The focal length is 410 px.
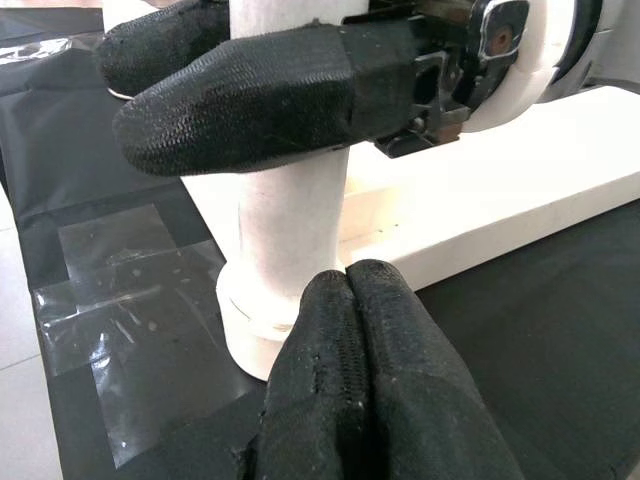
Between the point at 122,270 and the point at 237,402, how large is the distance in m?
0.09

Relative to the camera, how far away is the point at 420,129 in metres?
0.10

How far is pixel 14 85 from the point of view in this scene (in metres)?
0.33

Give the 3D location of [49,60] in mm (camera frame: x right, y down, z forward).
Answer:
(-268, -177, 382)

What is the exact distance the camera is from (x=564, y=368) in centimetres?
18.3

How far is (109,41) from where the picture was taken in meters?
0.10

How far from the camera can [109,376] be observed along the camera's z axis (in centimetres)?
15.4

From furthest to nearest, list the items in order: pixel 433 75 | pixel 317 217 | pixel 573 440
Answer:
pixel 573 440 > pixel 317 217 > pixel 433 75

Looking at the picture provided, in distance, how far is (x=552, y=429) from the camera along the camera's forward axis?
0.525 ft

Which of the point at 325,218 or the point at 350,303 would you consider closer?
the point at 350,303

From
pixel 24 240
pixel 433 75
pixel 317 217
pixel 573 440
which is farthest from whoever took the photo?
pixel 24 240

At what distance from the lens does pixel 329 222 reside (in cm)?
12.5

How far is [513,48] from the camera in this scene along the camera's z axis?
0.09 meters

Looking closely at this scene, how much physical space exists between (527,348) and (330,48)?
0.562ft

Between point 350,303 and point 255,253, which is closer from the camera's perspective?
point 350,303

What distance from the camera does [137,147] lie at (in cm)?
6.6

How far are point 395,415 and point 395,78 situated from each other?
0.203ft

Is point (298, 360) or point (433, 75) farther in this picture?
point (433, 75)

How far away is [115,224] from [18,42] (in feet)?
1.12

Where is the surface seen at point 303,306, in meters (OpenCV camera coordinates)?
(-0.005, 0.013, 0.085)

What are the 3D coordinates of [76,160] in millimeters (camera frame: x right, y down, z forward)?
(-165, -55, 262)

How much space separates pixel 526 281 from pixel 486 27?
0.17 metres
